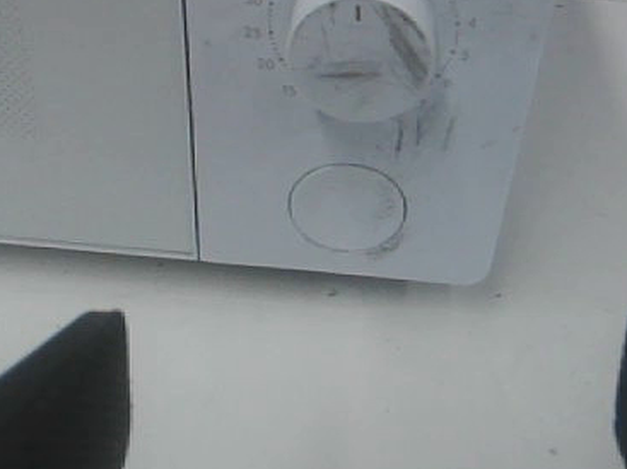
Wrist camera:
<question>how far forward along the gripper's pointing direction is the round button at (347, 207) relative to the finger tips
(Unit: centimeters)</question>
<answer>13.3 centimeters.</answer>
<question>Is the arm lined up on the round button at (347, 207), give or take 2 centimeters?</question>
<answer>No.</answer>
